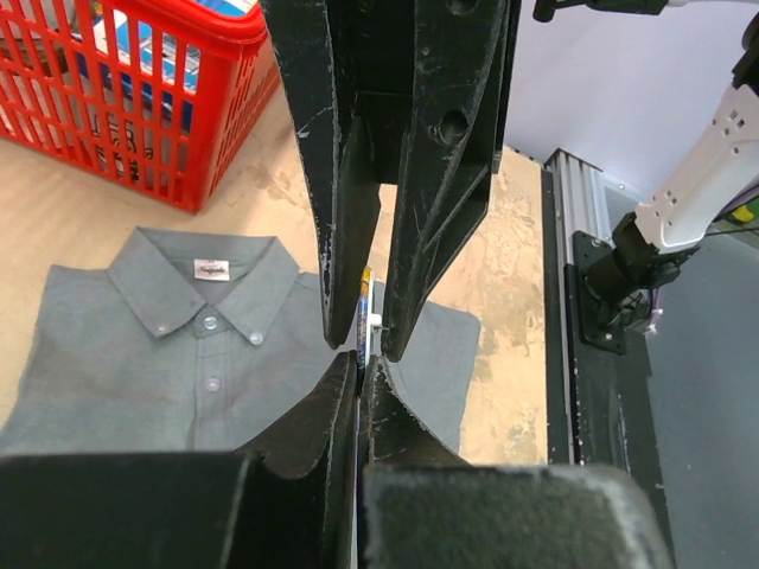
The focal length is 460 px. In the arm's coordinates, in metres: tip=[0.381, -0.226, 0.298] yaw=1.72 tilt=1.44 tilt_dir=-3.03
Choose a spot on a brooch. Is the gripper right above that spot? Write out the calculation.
Brooch: pixel (363, 311)
Going straight down, the gripper lands at: (361, 364)
Offset right in the picture ≈ -0.004 m
Offset up in the picture ≈ 0.013 m
Picture right, in the arm's axes = (cos(yaw), sin(yaw)) = (cos(1.72), sin(1.72)) = (-0.149, 0.989)
Picture up, in the arm's axes = (-sin(yaw), cos(yaw)) = (-0.989, -0.149)
Move = offset right * picture right + offset up * picture up = -0.004 * (-0.149, 0.989) + 0.013 * (-0.989, -0.149) = (-0.012, -0.006) m
Target = tip + move = (0.381, -0.226) + (-0.012, -0.006) = (0.369, -0.232) m
Length of the move = sqrt((-0.012)^2 + (-0.006)^2) = 0.013 m
Lined up (within 0.02 m)? 0.013 < 0.02, so yes
